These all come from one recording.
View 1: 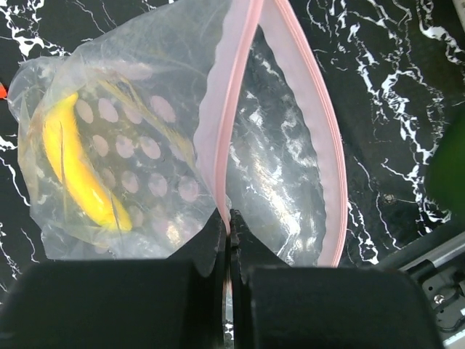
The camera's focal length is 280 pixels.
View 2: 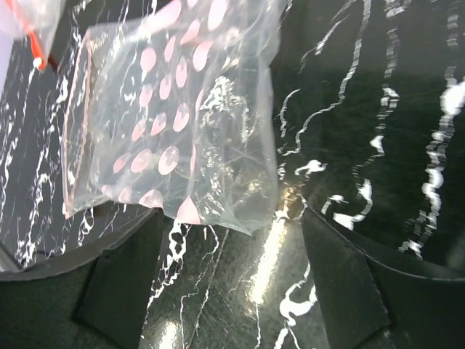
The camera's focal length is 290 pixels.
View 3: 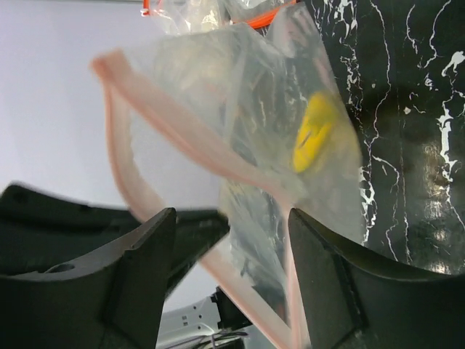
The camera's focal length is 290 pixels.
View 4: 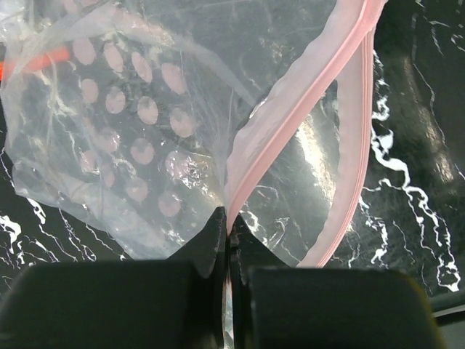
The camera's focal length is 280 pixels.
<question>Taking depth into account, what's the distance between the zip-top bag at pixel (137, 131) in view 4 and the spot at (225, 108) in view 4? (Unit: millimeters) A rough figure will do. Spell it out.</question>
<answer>ninety-nine millimetres</answer>
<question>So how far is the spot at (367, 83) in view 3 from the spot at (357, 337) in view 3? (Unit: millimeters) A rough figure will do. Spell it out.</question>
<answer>two hundred ninety-four millimetres</answer>
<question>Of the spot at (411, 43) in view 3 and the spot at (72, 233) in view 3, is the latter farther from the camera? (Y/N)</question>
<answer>N</answer>
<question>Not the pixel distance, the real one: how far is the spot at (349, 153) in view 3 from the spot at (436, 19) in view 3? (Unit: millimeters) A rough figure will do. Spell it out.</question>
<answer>one hundred forty-six millimetres</answer>
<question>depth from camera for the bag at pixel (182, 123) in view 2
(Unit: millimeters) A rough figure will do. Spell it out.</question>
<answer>two hundred ninety-four millimetres</answer>
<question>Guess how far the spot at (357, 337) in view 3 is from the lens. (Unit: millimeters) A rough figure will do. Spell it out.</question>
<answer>seventy millimetres</answer>
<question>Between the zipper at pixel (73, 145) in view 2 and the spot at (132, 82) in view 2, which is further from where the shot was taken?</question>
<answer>the zipper at pixel (73, 145) in view 2</answer>
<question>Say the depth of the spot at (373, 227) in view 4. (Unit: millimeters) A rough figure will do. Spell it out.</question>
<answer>three hundred twenty millimetres</answer>
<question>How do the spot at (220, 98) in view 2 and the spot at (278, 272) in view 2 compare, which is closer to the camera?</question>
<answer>the spot at (278, 272) in view 2</answer>
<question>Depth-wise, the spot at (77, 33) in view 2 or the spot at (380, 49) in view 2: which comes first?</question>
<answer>the spot at (380, 49) in view 2</answer>
